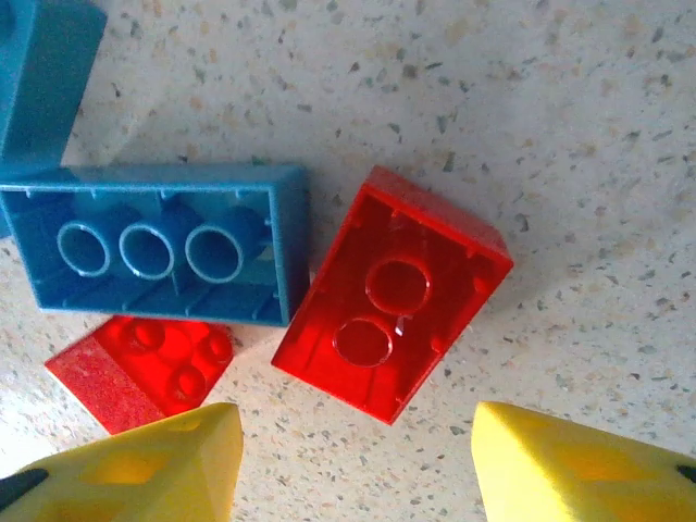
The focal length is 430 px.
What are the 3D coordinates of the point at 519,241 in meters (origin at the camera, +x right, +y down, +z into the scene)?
(0.040, -0.005, 0.099)

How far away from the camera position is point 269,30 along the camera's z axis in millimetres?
91

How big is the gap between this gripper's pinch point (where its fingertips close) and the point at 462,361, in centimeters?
3.8

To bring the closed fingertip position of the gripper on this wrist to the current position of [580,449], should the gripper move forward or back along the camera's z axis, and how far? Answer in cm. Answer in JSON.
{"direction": "back", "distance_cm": 2.3}

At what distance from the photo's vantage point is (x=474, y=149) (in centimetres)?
9.3

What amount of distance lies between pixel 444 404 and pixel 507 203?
60mm

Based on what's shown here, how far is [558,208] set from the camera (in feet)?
0.311

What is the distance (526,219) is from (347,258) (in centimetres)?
4.4

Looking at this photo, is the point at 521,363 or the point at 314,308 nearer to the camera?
the point at 314,308

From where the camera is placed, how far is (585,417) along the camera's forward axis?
11.5 cm

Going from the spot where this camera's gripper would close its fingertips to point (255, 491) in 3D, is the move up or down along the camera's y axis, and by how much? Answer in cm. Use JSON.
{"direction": "down", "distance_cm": 4.7}

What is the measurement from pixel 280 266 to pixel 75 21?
0.069 meters

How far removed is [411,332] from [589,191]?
5.0cm

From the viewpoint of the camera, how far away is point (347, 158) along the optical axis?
99mm

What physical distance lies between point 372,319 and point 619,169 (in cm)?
6.1

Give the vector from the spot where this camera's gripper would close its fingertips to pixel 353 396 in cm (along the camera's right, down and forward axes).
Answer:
(0.0, -0.5, 0.4)

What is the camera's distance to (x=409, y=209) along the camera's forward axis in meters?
0.078

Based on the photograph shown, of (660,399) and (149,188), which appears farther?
(660,399)

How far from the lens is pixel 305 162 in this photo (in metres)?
0.101

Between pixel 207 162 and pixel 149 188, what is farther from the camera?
pixel 207 162

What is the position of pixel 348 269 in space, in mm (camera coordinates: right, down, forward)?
(0, 1, 86)

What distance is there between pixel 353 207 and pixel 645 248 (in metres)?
0.068

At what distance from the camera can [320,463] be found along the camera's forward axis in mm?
141

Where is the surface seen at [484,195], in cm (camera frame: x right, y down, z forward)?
(3.1, -1.6, 9.7)

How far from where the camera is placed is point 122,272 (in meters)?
0.102
